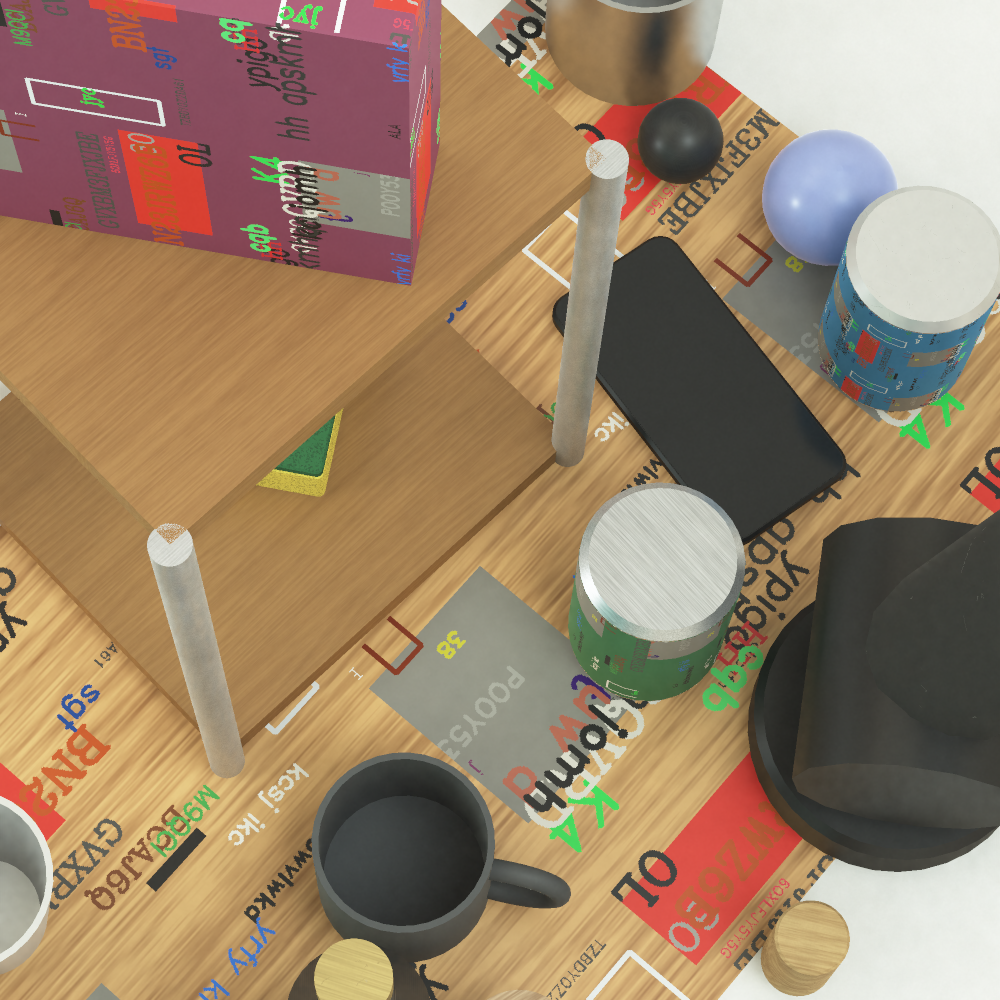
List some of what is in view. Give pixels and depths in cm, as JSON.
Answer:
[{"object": "phone", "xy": [707, 392], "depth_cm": 143.4}]

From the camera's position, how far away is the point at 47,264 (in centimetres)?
110.0

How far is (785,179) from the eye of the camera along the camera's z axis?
141.9 centimetres

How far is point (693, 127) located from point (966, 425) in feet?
0.65

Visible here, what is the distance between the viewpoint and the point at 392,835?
136.3 cm

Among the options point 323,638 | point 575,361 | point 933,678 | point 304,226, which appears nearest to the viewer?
point 304,226

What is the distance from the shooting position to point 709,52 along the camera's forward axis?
1.49 meters

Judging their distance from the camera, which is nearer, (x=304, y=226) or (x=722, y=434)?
(x=304, y=226)

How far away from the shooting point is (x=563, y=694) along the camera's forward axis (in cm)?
139.1

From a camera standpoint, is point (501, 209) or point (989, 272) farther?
point (989, 272)

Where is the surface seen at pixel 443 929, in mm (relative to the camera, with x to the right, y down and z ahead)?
(-25, 189, 1292)

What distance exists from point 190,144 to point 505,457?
424mm

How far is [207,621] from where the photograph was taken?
114.8cm

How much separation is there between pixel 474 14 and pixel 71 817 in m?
0.46

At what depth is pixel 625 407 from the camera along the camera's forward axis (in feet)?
4.69

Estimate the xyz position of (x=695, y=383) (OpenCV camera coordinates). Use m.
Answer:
(0.096, -0.057, 1.435)

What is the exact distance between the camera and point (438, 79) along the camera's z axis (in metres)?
1.06

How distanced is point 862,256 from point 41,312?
0.42 metres
